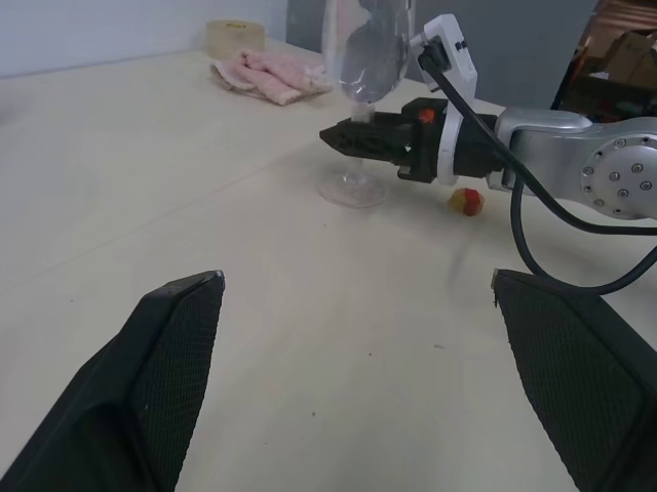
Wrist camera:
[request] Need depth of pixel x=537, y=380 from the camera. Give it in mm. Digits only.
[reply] 82
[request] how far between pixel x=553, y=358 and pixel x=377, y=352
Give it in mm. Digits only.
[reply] 177
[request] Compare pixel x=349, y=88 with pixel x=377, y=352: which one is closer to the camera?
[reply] pixel x=377, y=352
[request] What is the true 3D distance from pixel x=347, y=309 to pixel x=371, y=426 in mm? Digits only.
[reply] 83
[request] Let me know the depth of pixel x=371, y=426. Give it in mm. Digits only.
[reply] 210
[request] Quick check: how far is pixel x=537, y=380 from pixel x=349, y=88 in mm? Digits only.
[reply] 269
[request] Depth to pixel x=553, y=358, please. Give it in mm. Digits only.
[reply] 77
